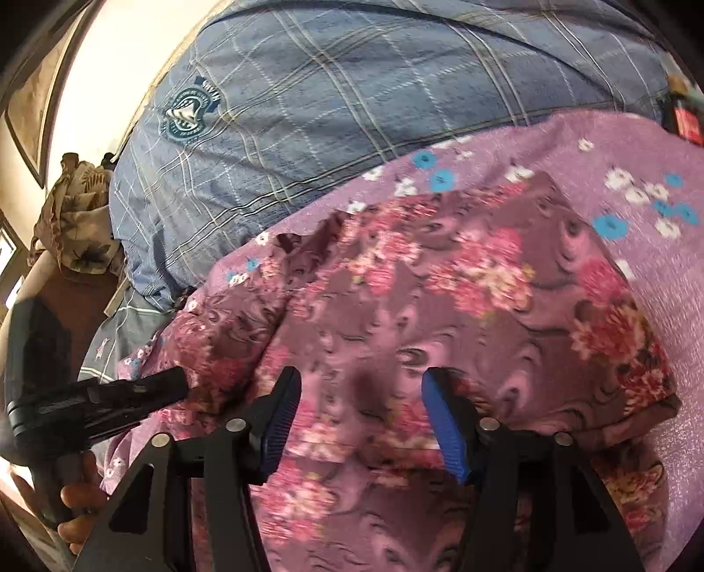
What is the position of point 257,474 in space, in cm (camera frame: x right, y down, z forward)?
(-2.8, 4.9, 6.2)

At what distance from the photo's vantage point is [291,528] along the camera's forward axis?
0.320ft

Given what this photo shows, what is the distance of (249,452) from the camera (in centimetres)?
6.7

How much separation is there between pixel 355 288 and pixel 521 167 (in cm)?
16.7

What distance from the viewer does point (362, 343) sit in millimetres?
149

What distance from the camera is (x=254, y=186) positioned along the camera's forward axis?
33.2 cm

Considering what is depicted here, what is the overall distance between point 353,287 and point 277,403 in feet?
0.360

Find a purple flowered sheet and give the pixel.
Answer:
(616, 153)

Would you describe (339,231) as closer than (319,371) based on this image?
No

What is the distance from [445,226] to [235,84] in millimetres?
338

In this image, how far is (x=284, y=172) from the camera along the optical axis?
309mm

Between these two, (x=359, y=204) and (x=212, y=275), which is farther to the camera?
(x=212, y=275)

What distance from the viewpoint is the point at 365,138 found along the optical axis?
0.839 ft

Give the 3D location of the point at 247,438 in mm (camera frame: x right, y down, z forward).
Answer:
(-33, 42, 71)

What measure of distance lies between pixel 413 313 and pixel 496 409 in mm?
67

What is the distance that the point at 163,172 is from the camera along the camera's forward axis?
367 millimetres

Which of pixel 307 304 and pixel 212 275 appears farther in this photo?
pixel 212 275

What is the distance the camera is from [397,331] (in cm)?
13.9
